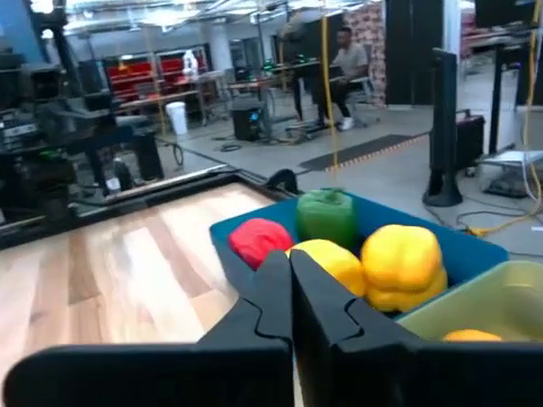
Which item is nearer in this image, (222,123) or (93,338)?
(93,338)

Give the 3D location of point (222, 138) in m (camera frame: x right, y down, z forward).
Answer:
(-0.671, -0.878, 4.948)

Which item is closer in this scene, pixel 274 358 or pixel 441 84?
pixel 274 358

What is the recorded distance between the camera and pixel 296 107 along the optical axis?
4634mm

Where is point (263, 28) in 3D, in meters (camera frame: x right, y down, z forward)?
(-0.105, -2.056, 4.320)

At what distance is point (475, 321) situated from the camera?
28.6cm

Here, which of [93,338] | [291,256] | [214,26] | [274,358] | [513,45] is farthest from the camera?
[214,26]

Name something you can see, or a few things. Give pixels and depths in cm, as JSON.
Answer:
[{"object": "peppers", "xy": [350, 254], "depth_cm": 33.3}]

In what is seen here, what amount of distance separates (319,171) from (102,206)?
9.325ft

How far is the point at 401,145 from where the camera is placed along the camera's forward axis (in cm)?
398.3

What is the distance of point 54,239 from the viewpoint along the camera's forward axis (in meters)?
0.653

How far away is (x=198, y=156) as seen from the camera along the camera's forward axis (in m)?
4.509

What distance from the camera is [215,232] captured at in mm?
441

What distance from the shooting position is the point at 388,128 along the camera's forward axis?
4574 mm

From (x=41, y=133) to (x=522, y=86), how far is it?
4.594 meters

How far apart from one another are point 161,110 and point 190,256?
4200 millimetres

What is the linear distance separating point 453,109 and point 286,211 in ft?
7.123

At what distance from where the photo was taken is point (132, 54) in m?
4.093
